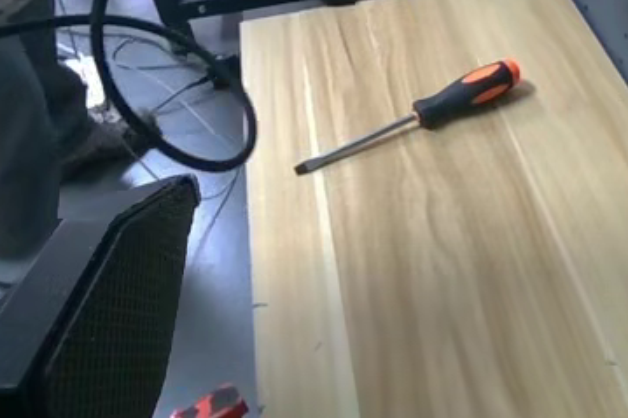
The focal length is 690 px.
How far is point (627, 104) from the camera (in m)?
0.51
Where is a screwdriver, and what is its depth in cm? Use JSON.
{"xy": [485, 83], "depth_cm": 50.3}
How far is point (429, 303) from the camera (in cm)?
40.4
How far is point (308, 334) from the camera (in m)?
0.40
